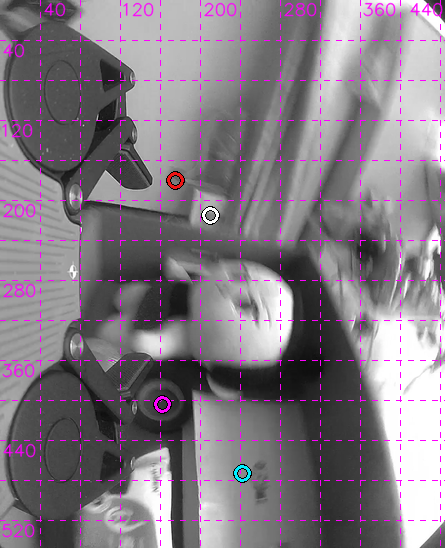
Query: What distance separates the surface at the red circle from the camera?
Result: 134.4 cm
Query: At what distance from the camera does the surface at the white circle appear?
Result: 124.6 cm
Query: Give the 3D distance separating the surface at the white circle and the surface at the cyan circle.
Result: 117.2 cm
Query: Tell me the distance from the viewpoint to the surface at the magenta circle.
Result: 23.1 cm
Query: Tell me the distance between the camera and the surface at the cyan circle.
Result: 17.4 cm
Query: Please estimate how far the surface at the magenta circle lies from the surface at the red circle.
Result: 130.3 cm
